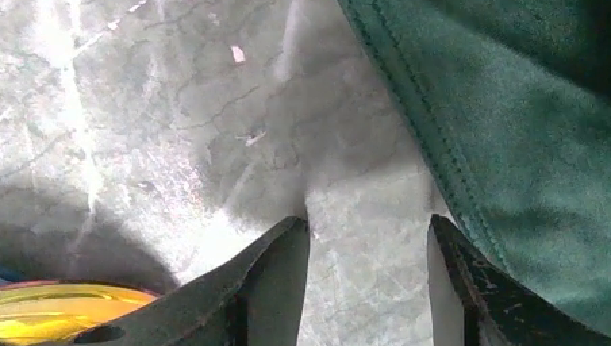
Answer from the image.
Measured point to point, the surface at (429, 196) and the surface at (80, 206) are 9 cm apart.
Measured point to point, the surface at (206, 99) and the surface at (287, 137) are 2 cm apart.
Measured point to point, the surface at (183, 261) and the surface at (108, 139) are 4 cm apart.
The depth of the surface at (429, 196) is 15 cm.
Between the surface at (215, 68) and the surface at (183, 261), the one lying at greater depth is the surface at (183, 261).
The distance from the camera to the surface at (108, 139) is 14 cm.
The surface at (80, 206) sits 15 cm from the camera.
